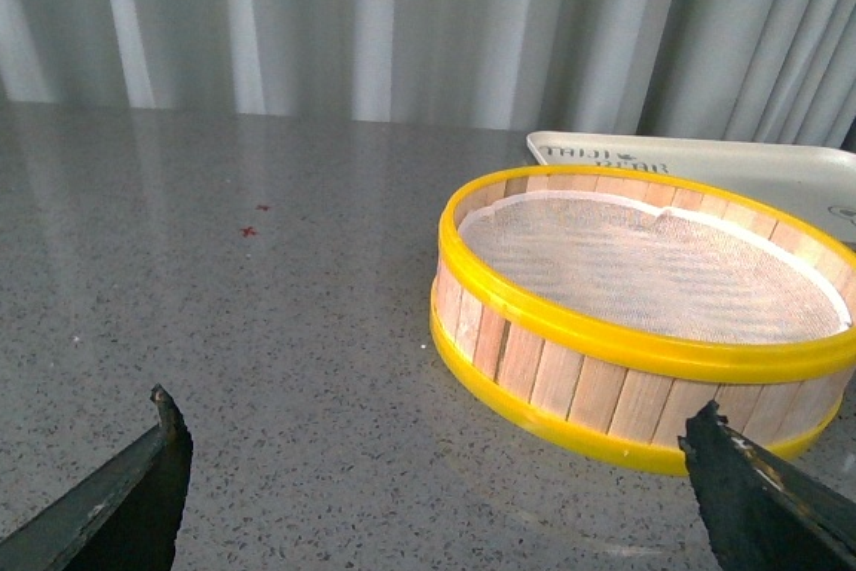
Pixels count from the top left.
What distance lies between the round wooden steamer basket at pixel (x=607, y=390) and the tips of the gripper? Measure in cm. -> 17.0
